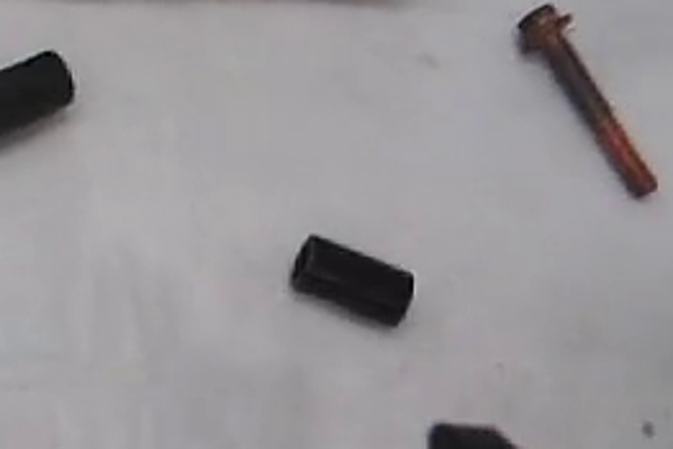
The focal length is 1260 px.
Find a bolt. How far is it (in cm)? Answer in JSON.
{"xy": [540, 34], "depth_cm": 43.7}
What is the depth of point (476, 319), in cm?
39.3
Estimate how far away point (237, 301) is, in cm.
37.2
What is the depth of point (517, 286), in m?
0.40
